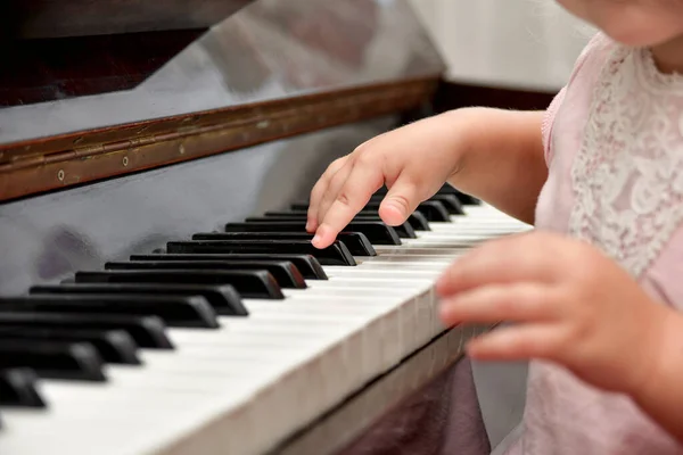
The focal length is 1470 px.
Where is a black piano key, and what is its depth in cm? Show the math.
Pixel: (208, 292)
Edges: (31, 288), (240, 299)
Span in pixels = √((240 − 31)² + (299 − 288)²) = 209 px
True span ≈ 8.0 cm
Distance from the camera = focal length × true span / span in pixels = 1470 × 8.0 / 209 = 56.3 cm
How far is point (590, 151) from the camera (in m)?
0.64
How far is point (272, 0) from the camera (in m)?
0.81
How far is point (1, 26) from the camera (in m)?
0.64
